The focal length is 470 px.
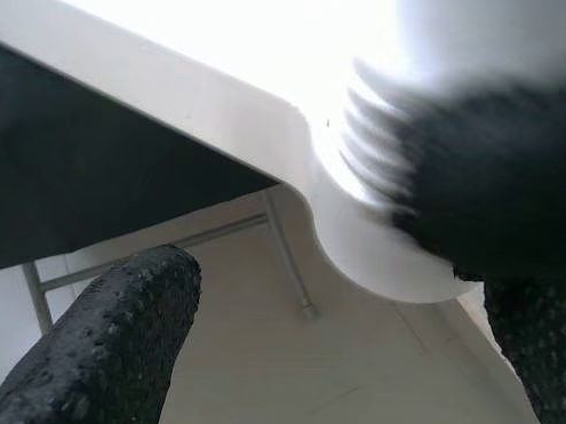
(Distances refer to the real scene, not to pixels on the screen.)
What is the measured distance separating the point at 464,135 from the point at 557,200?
0.014 meters

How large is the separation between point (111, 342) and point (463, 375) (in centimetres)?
89.0

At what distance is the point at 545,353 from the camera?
71mm

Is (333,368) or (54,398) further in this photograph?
(333,368)

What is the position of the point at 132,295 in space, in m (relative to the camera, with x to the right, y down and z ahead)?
(-0.023, 0.013, 0.073)

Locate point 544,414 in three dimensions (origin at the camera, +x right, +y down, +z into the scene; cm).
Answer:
(4.1, 3.2, 7.0)

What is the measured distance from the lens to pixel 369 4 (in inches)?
2.83

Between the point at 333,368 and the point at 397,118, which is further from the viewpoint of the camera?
the point at 333,368

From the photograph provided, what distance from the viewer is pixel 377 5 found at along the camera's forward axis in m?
0.070

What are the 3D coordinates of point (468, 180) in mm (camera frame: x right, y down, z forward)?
(24, -4, 60)

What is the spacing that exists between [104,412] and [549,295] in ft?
0.224

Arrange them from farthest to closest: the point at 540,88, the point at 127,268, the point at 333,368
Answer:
the point at 333,368 → the point at 127,268 → the point at 540,88

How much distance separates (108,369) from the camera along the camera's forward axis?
0.063 metres

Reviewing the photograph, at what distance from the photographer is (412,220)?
0.231 feet

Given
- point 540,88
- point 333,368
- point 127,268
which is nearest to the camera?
point 540,88

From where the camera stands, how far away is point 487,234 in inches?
2.44

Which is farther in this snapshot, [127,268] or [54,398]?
[127,268]

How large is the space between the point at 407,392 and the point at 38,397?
2.795ft

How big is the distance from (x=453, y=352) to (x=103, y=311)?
0.892 m

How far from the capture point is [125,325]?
6.8 centimetres

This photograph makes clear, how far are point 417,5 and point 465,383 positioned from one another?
88.9 centimetres

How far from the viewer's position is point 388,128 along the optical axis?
0.069 meters

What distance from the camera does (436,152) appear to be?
2.46 inches
